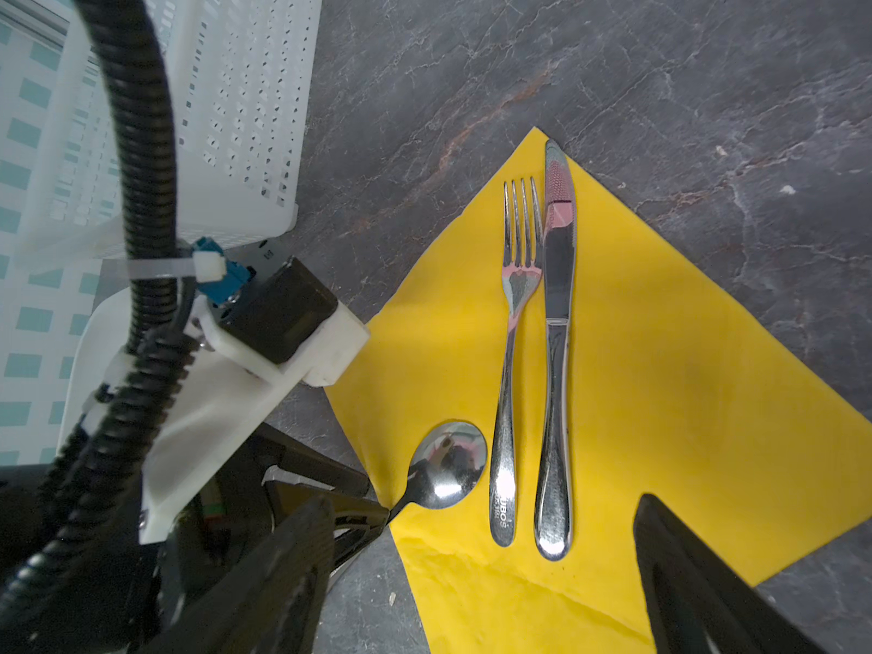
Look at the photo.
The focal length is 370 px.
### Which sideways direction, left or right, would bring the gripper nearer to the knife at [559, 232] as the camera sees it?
right

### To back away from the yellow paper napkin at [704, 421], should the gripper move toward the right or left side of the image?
left

